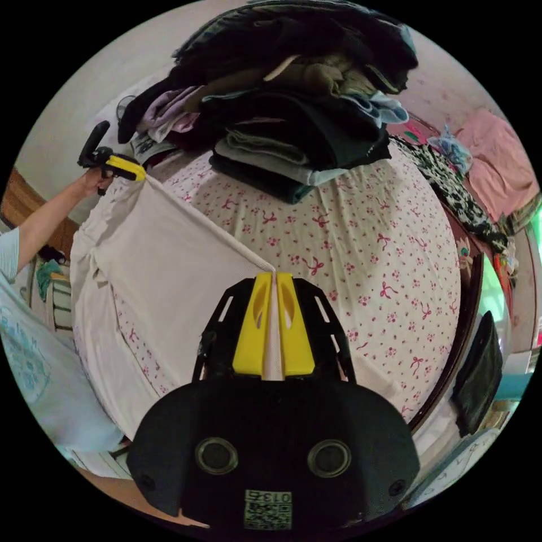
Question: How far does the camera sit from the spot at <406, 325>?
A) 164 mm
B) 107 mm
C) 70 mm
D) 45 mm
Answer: A

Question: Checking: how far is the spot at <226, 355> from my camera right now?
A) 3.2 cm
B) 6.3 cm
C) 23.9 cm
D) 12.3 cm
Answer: B

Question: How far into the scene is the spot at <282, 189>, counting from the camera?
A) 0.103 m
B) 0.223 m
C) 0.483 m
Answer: B

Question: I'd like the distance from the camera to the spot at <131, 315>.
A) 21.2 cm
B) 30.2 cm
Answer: A

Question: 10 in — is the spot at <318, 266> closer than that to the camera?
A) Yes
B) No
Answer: A

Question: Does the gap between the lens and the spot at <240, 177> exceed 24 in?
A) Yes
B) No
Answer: B

